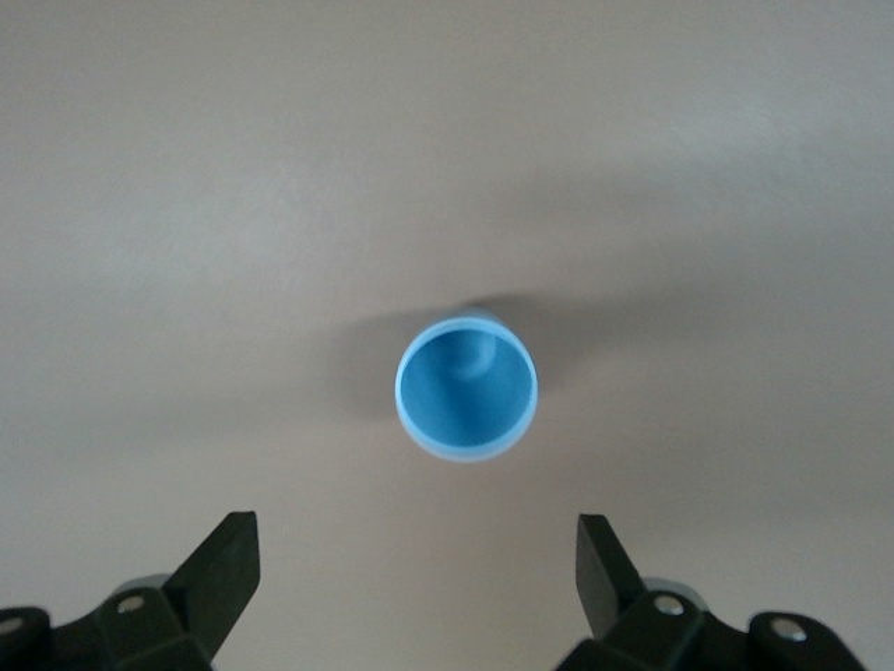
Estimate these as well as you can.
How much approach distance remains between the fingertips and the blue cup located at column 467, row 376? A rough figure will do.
About 23 cm.

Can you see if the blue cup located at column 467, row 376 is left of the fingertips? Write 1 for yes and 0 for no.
0

